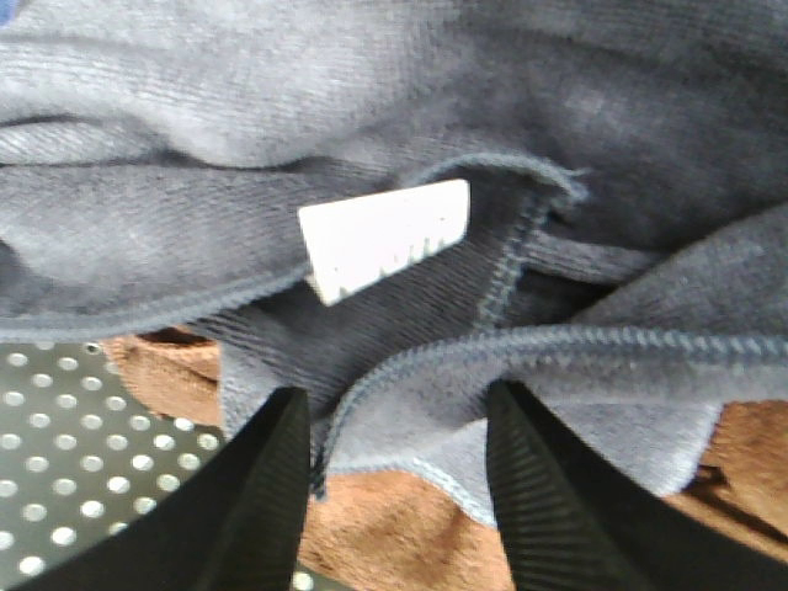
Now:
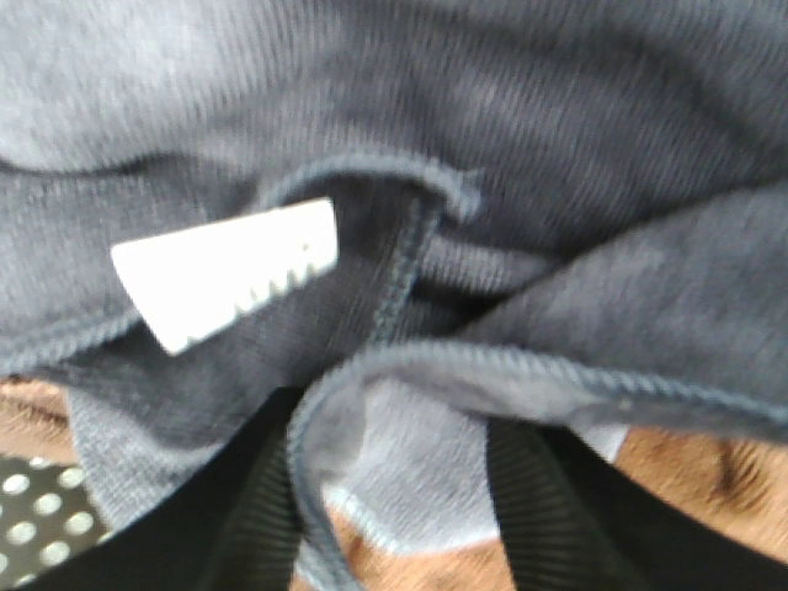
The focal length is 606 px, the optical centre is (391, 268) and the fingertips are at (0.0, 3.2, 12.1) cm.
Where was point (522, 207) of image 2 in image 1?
[625, 207]
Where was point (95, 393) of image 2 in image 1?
[242, 353]
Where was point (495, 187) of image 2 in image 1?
[600, 188]
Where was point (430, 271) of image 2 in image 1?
[536, 264]
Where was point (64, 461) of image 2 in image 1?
[208, 420]
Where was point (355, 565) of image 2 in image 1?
[455, 536]
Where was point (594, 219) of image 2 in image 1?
[693, 218]
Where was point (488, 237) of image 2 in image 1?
[590, 234]
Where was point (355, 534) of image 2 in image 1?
[454, 512]
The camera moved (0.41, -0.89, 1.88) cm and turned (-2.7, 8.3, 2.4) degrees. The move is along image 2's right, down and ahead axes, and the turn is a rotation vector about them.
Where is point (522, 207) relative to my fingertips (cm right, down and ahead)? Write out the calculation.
In image 1: (625, 207)
Lens distortion: small
Corrected for the turn = (625, 207) rotated by (2.7, -8.3, -2.4) degrees = (527, 174)
Parallax in y = 174 - 207 = -33 px
Pixels from centre = 174 - 268 = -94 px
Depth = (focal length * move down - pixels from centre * move ahead) / parallax = (606 * (-0.89) - (-94) * 1.88) / (-33) = (-539.34 - (-176.72)) / (-33) = -362.62 / (-33) = 11.0 cm
Right of the camera = (x - centre x) * depth / focal length = (522 - 391) * 11.0 / 606 = 2.4 cm
Down from the camera = (y - centre y) * depth / focal length = (207 - 268) * 11.0 / 606 = -1.1 cm
Offset = (right, down, depth) - fingertips = (2.4, -1.1, 11.0) - (0.0, 3.2, 12.1) = (2.4, -4.3, -1.1) cm
Between the fingers? no
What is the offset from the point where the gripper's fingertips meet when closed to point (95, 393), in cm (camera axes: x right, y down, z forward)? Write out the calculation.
In image 1: (242, 353)
Lens distortion: small
Corrected for the turn = (242, 353) rotated by (2.7, -8.3, -2.4) degrees = (149, 336)
Parallax in y = 336 - 393 = -57 px
Pixels from centre = 336 - 268 = 68 px
Depth = (focal length * move down - pixels from centre * move ahead) / parallax = (606 * (-0.89) - 68 * 1.88) / (-57) = (-539.34 - 127.84) / (-57) = -667.18 / (-57) = 11.7 cm
Right of the camera = (x - centre x) * depth / focal length = (95 - 391) * 11.7 / 606 = -5.7 cm
Down from the camera = (y - centre y) * depth / focal length = (393 - 268) * 11.7 / 606 = 2.4 cm
Offset = (right, down, depth) - fingertips = (-5.7, 2.4, 11.7) - (0.0, 3.2, 12.1) = (-5.7, -0.8, -0.4) cm
Between the fingers? no
